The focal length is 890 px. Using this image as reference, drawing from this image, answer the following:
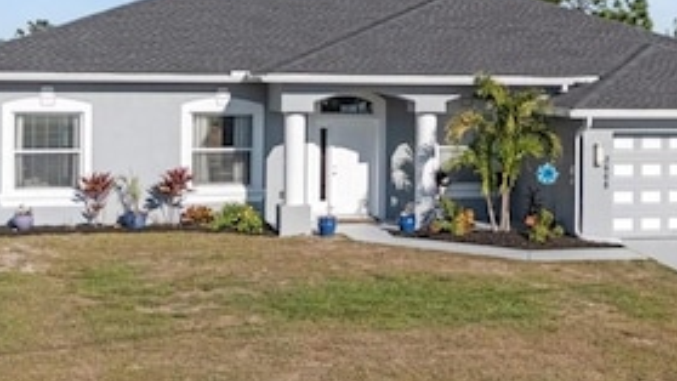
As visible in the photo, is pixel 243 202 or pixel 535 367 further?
pixel 243 202

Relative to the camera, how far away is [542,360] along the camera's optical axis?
30.9 feet

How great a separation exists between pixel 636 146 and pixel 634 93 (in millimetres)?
999

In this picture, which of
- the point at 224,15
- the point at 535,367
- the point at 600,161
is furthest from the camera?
the point at 224,15

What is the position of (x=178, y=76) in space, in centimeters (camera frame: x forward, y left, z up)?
(1740, 310, 224)

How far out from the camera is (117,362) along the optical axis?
9.46 meters

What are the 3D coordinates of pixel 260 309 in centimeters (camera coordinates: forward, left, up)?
(1163, 97, -149)

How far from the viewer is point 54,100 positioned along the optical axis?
57.0ft

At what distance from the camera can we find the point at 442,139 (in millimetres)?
17834

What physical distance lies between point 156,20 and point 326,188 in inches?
211

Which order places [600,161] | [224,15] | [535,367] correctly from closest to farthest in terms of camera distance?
[535,367], [600,161], [224,15]

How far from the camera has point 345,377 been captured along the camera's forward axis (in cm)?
897

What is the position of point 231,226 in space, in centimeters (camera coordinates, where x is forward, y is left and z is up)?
(1759, 205, -67)

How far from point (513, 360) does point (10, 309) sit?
6343 millimetres

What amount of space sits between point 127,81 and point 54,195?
2.60 metres

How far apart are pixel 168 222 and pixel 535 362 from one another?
1021 cm

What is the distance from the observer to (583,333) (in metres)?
10.4

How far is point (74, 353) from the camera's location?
981 centimetres

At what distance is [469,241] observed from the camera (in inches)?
635

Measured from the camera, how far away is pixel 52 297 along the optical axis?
12.3m

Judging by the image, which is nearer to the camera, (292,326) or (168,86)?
(292,326)

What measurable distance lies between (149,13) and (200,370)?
41.1 feet

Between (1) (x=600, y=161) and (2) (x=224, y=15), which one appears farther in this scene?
(2) (x=224, y=15)
